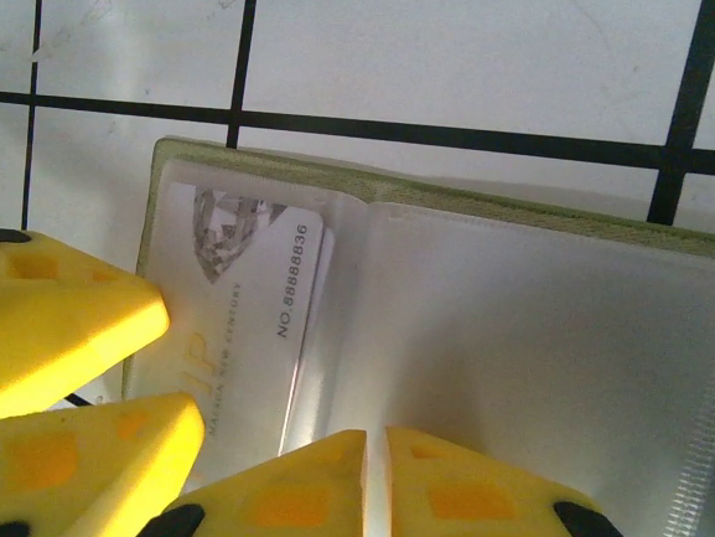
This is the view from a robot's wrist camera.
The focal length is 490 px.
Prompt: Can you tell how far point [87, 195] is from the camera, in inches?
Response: It's about 6.4 in away.

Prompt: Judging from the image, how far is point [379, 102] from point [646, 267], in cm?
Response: Around 6.2 cm.

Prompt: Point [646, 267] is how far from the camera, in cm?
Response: Approximately 7.9 cm.

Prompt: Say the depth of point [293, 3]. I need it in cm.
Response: Somewhere near 11.7 cm.

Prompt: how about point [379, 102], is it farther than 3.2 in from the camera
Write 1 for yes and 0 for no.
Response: 1

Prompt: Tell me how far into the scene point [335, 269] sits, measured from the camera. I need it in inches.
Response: Estimated at 4.2 in.

